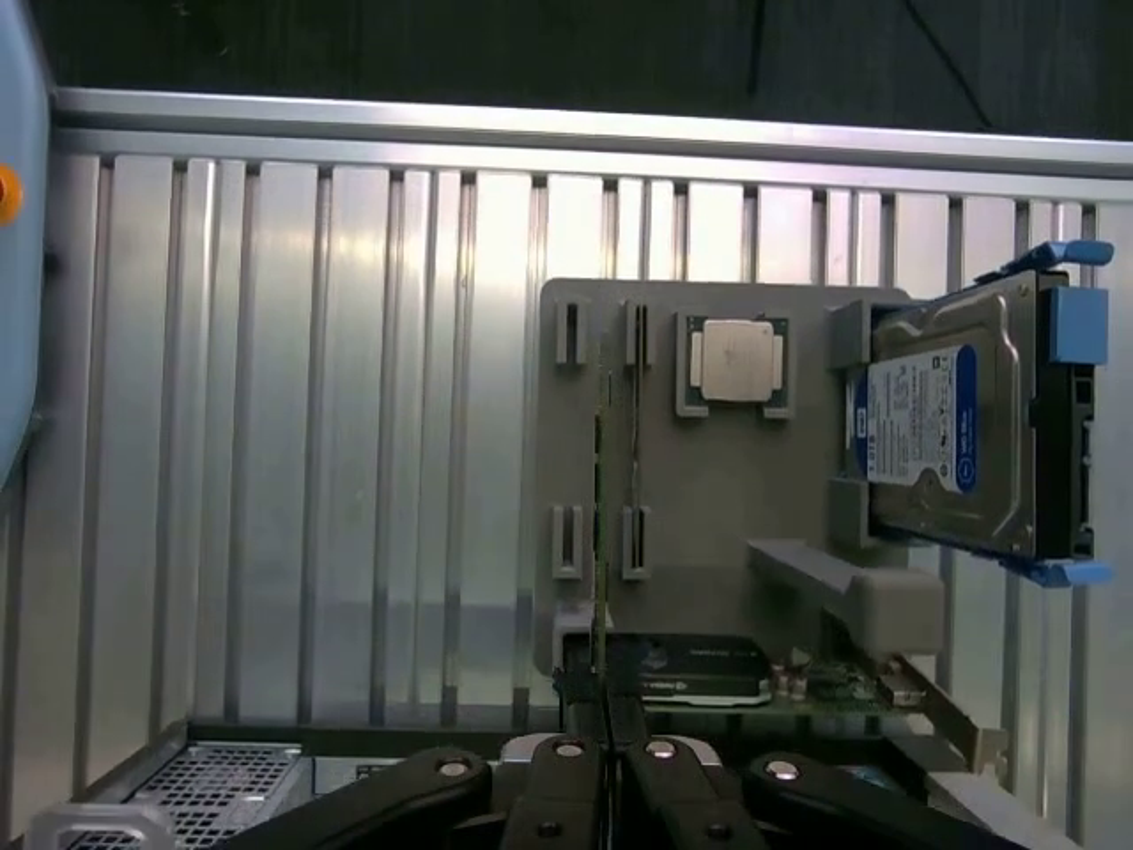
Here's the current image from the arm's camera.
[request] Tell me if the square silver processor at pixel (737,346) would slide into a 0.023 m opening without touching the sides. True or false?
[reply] False.
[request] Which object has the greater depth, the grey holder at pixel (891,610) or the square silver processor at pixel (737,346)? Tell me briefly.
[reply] The more distant is the square silver processor.
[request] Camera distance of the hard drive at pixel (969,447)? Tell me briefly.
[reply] Looks like 0.27 m.
